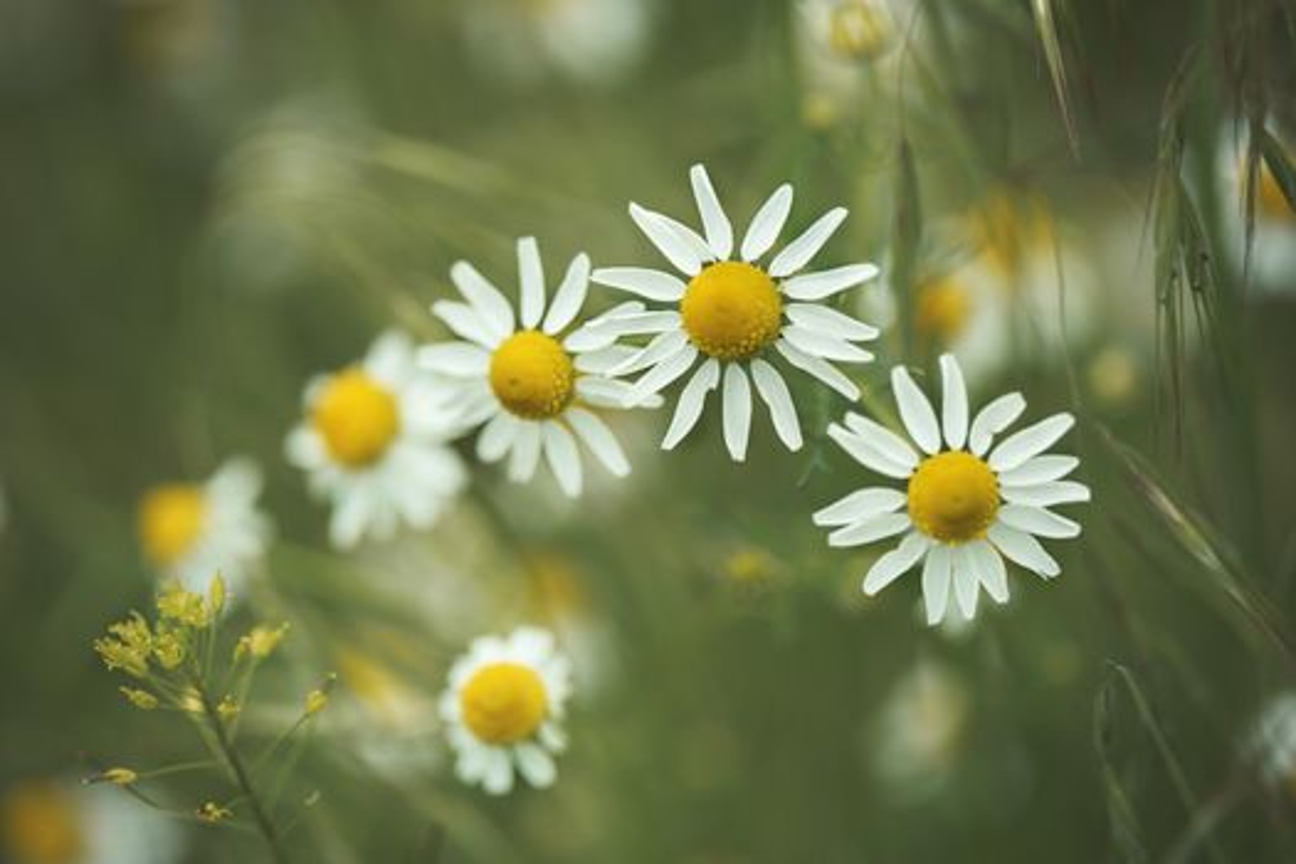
Question: The white daisy flower located at (736, 314): how wide? Measure in centimetres.
Answer: 2.6 centimetres.

Question: Looking at this photo, what's the depth of the white daisy flower located at (736, 314)? Measure in centimetres.
Answer: 18.5 centimetres.

